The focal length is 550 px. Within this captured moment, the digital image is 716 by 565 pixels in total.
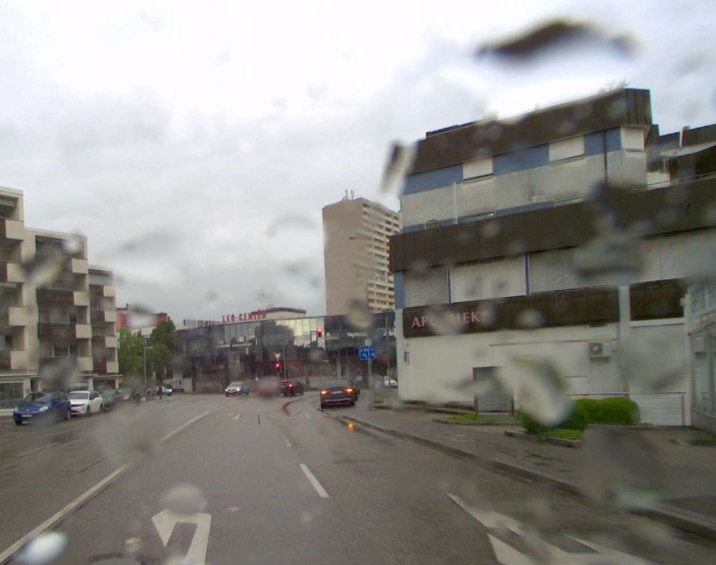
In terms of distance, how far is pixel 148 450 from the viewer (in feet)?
36.4

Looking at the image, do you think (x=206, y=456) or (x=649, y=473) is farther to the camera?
(x=206, y=456)

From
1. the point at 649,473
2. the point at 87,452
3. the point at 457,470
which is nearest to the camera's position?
the point at 649,473

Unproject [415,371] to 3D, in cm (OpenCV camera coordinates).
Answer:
(280, 480, 3122)

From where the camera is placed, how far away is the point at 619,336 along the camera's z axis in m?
28.5

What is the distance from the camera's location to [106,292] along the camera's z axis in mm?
56132

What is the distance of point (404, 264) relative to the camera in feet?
105

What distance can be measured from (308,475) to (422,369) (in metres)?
23.0

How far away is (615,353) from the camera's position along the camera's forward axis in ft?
91.6

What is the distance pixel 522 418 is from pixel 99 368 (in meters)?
51.2

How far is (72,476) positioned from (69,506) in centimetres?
267

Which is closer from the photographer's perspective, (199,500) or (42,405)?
(199,500)

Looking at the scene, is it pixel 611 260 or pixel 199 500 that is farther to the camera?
pixel 611 260

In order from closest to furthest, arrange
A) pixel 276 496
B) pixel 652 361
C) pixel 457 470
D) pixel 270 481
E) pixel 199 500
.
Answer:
pixel 199 500, pixel 276 496, pixel 270 481, pixel 457 470, pixel 652 361

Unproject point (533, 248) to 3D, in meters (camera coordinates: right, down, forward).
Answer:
(7.79, -1.37, 29.95)

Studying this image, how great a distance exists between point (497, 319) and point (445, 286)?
10.3 ft

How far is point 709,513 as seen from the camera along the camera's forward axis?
626 centimetres

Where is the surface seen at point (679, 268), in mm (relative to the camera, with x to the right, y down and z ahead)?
(13063, -233, 28248)

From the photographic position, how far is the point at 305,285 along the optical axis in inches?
1079

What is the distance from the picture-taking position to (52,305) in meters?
42.4

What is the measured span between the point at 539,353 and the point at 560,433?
17.8 meters

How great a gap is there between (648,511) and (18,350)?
117 ft

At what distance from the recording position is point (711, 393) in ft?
48.5
